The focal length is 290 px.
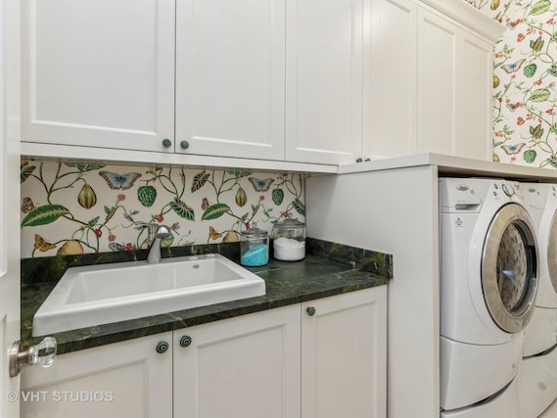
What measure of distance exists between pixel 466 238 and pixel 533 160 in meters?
1.56

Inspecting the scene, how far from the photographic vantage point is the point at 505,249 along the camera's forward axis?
126 centimetres

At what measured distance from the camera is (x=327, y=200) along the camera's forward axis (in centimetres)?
165

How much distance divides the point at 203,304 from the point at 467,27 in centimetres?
246

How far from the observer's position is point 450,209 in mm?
1104

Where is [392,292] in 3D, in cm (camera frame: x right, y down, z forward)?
(51, 37, 127)

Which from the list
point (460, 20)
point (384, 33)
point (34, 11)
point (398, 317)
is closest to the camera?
point (34, 11)

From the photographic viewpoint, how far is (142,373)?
2.70 ft

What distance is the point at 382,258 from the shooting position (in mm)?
1287

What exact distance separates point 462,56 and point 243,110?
1.70 metres

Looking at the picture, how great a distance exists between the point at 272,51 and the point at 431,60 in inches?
44.6

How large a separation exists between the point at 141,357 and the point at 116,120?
797 mm

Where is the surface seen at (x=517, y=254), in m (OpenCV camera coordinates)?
(1.13, 0.21, 1.33)

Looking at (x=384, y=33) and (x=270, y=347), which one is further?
(x=384, y=33)

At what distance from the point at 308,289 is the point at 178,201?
817 mm

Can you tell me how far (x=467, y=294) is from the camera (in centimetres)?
111

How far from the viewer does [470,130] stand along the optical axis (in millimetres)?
2042

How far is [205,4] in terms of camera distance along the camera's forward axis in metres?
1.18

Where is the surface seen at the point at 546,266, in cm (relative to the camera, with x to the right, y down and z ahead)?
(139, 30, 145)

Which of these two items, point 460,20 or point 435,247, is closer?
point 435,247

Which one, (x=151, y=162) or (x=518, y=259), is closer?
(x=151, y=162)

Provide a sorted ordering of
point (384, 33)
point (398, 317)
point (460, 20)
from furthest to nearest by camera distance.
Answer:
point (460, 20) → point (384, 33) → point (398, 317)

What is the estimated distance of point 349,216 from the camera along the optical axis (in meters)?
1.47
